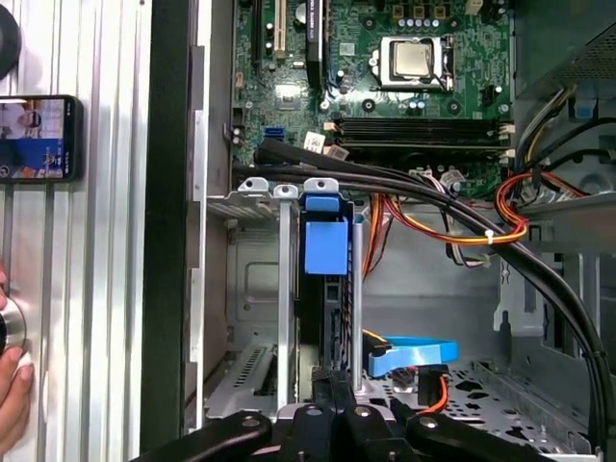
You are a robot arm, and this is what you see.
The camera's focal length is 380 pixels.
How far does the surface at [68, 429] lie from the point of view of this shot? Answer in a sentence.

From where the picture was taken, the surface at [68, 429] is about 13.6 in away.

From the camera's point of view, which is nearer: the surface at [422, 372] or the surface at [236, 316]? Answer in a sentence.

Comparing the surface at [422, 372] and the surface at [236, 316], the smaller distance from the camera belongs to the surface at [422, 372].

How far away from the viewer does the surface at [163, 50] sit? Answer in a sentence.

The z-distance from the camera to the surface at [163, 50] is 7.0 in.

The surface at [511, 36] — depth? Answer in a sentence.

From the viewpoint of this photo, the surface at [511, 36] is 13.4 in away.

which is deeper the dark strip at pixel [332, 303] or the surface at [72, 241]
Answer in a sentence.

Between the dark strip at pixel [332, 303] and the surface at [72, 241], the object deeper in the scene is the surface at [72, 241].

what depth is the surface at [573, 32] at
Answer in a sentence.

The image puts the surface at [573, 32] at a depth of 10.4 in.

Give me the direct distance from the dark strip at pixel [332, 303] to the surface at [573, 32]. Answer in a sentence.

The actual distance between the dark strip at pixel [332, 303] and the surface at [573, 32] is close to 10.2 in.

